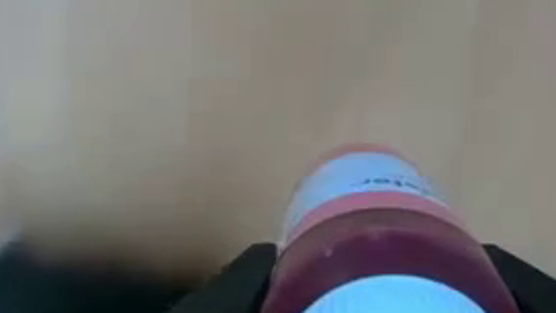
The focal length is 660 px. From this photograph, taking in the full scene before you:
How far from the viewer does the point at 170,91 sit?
239 millimetres

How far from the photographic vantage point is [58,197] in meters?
0.257

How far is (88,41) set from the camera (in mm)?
236

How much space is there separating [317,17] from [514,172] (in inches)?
3.55

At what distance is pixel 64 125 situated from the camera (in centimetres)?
24.7

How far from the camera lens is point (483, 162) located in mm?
235

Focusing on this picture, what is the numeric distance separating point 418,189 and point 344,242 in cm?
2.6

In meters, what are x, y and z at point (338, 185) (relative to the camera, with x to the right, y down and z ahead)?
(0.009, 0.004, 0.103)

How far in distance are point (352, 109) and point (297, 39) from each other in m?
0.031

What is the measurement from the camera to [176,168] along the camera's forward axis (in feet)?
0.814

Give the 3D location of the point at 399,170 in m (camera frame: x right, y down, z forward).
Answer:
(0.021, 0.002, 0.111)

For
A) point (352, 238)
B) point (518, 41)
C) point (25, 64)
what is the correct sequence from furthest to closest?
point (25, 64)
point (518, 41)
point (352, 238)

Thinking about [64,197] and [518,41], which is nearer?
[518,41]

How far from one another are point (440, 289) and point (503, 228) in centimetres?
19.0

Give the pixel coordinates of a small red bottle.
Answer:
(395,266)

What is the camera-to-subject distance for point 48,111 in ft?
0.807

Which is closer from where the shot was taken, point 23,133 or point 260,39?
point 260,39

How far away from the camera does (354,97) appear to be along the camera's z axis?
0.763 ft
